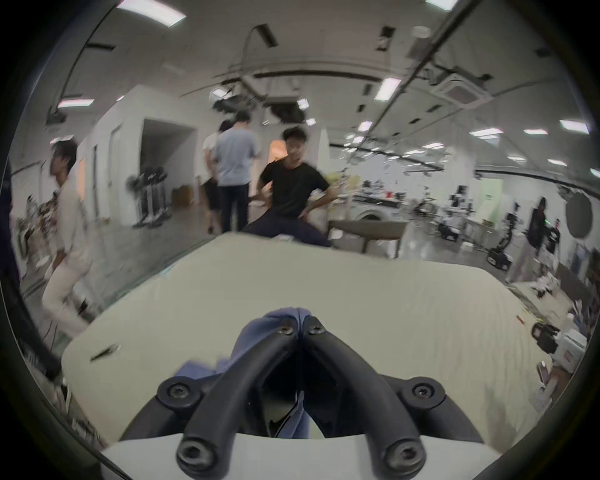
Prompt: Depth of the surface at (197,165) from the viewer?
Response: 4.39m

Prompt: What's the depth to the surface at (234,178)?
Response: 1.78m

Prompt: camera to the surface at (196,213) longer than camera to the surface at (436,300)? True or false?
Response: True

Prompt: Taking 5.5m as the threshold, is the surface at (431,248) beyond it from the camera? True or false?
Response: False

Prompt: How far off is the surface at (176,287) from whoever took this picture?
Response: 0.53m

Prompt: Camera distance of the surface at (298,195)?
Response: 1.44m

